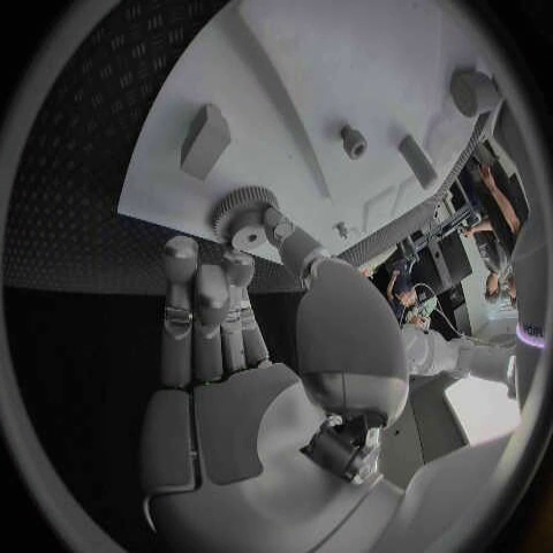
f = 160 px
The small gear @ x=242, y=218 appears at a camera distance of 0.110 m.
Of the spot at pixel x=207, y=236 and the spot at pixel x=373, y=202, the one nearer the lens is the spot at pixel x=207, y=236.
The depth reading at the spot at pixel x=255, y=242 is 0.133 m.
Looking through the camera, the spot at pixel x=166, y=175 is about 0.071 m away.
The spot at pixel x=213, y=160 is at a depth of 0.054 m.
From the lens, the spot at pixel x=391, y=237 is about 0.438 m away.
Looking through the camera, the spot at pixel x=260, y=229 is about 0.120 m away.
